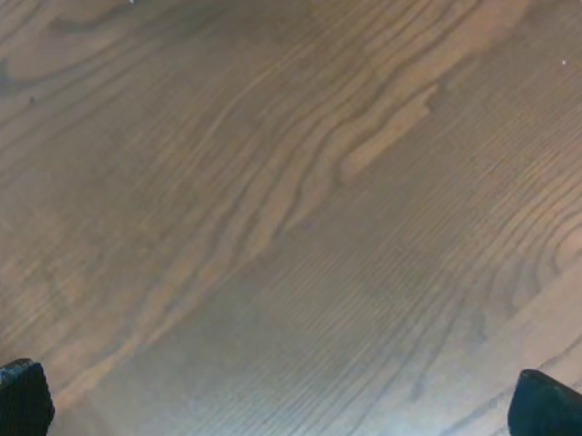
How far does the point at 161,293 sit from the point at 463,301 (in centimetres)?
25.8

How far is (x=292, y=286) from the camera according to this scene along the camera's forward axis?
0.412 meters

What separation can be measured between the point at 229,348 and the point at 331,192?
15.9 cm

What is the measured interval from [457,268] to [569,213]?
109 mm

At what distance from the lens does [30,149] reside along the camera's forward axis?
1.389ft

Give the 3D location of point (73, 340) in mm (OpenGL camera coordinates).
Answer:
(-186, -105, -403)

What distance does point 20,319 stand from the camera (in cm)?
40.4

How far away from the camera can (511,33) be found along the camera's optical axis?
1.462 feet

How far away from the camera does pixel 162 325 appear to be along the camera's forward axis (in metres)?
0.406

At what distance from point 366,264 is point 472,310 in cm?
9.7

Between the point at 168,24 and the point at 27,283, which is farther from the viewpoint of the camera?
the point at 168,24

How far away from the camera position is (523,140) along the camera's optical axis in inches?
17.04

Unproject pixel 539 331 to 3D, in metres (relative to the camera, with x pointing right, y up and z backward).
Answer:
(0.210, -0.096, -0.412)

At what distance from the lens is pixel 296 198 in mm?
422

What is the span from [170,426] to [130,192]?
0.202 m

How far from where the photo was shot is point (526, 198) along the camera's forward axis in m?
0.426

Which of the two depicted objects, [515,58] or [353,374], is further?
[515,58]

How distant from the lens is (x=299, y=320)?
0.409m

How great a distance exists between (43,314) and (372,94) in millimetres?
346

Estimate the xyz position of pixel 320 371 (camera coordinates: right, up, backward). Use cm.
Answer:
(2.5, -12.9, -40.4)

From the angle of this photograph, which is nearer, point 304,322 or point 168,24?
point 304,322
